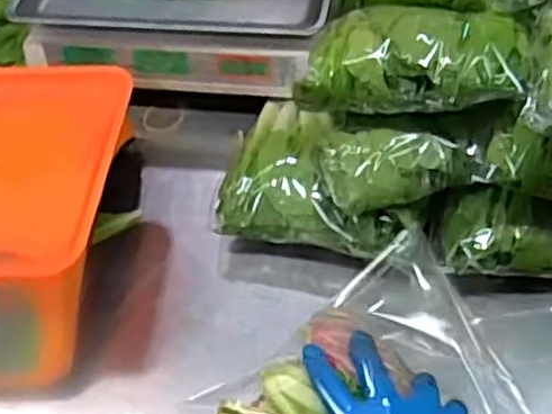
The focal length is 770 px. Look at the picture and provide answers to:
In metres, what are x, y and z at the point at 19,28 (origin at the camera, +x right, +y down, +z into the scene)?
(-0.289, -0.206, 0.917)

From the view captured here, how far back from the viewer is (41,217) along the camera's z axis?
0.67m

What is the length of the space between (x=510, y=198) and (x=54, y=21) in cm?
51.7

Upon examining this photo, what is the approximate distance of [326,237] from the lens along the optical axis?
69.4 centimetres

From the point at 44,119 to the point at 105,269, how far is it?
0.16 meters

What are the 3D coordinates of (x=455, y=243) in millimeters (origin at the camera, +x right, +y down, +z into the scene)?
(160, 32, 658)

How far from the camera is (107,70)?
765 millimetres

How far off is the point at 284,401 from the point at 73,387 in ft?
0.87

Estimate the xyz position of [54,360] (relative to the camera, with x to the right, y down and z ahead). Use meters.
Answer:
(-0.184, 0.130, 0.677)

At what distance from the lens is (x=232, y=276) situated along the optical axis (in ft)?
2.46

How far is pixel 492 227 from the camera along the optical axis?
0.65m

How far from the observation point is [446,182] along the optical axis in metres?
0.67

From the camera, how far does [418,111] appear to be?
0.65m

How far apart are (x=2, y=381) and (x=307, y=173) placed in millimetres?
318

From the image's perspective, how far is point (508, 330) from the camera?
68.4 centimetres

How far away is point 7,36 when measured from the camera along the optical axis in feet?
3.01

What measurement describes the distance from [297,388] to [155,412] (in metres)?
0.20
